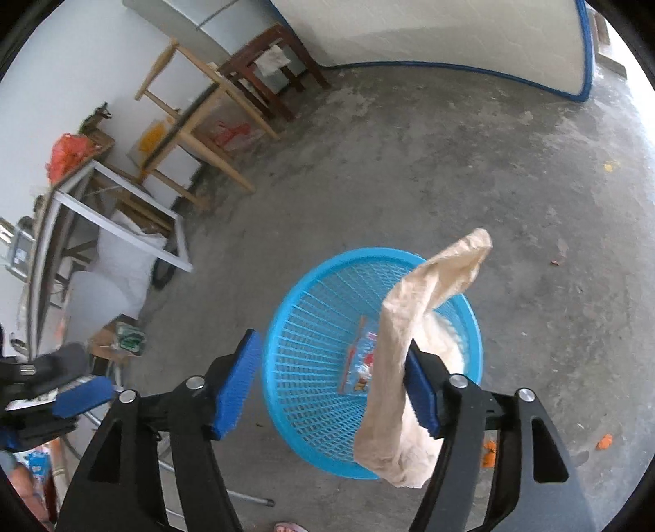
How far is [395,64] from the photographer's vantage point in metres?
0.789

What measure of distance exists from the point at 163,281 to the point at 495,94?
160.0cm

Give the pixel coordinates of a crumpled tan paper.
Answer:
(414, 327)

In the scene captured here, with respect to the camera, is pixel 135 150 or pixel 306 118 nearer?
pixel 306 118

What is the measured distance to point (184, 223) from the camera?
127.7cm

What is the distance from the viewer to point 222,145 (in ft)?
3.629

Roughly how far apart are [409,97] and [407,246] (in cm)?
57.5

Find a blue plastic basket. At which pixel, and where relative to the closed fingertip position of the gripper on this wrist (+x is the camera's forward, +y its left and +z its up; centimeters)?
(311, 319), offset (18.9, 1.8, -2.6)

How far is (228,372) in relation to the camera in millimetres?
83

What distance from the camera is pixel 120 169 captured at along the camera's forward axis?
143.2 cm

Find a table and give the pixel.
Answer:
(243, 59)

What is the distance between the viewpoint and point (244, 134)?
112.0 centimetres

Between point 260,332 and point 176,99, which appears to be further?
point 176,99

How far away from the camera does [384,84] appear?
767 millimetres

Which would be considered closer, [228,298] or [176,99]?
[228,298]

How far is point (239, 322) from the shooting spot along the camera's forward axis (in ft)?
2.191

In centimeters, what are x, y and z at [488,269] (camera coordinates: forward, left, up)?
(37.0, -28.2, 0.2)

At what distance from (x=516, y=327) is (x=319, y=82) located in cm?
129.2

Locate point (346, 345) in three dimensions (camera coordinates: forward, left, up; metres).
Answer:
(0.340, -0.030, -0.103)

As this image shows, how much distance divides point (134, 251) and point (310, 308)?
4.641 feet
